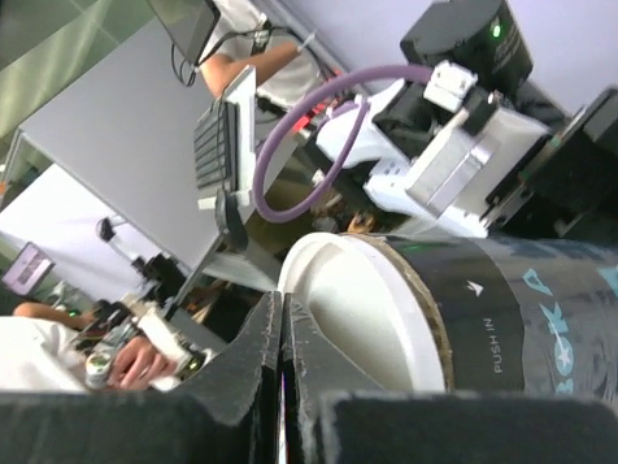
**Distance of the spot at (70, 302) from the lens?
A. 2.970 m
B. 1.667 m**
A. 2.970 m

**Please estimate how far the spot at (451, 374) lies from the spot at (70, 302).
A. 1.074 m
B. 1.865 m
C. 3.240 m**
C. 3.240 m

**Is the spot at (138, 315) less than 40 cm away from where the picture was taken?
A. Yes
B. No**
B. No

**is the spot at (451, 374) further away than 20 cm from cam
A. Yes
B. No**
B. No

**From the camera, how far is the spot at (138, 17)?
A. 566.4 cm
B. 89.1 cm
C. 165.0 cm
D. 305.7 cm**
D. 305.7 cm

